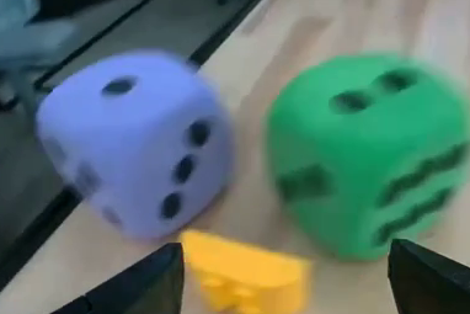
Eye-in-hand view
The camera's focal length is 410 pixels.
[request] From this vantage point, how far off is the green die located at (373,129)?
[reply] 6.6 inches
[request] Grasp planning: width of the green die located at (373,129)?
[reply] 4.0 inches
